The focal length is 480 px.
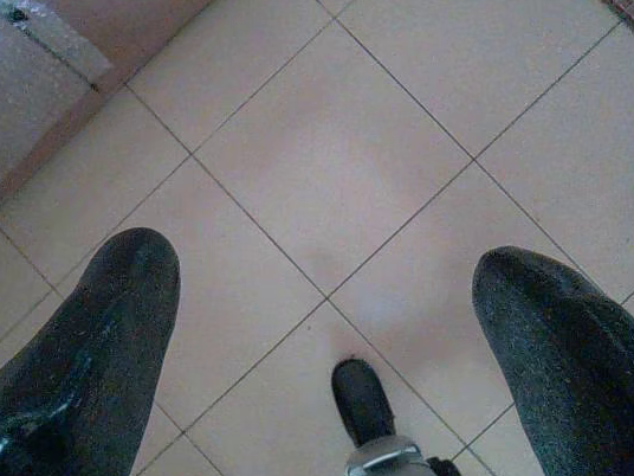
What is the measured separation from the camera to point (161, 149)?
70.2cm

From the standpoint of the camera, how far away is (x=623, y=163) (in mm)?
681

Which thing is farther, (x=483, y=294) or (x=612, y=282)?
(x=612, y=282)

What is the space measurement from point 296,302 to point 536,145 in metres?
0.406

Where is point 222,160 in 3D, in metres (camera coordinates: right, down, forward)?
(-0.138, -0.113, 0.702)

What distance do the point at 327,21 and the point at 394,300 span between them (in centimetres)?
41.5

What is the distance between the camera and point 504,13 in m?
0.685

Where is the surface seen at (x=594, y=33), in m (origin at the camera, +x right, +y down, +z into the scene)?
(0.385, -0.283, 0.681)

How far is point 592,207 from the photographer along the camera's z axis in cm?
68.5

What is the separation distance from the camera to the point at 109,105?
69.0cm

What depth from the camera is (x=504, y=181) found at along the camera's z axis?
0.694 metres

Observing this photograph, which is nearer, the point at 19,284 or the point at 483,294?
the point at 483,294

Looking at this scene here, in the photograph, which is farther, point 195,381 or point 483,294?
point 195,381

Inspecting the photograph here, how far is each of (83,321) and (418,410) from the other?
679 mm

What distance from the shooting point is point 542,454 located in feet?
0.273

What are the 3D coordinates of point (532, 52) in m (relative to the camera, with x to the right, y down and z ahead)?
(0.302, -0.259, 0.684)

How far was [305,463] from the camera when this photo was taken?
2.251ft

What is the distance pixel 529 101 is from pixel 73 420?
741 millimetres

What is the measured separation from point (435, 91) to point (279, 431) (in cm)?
53.4

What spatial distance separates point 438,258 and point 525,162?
0.606 feet

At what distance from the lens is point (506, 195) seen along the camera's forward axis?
692 mm
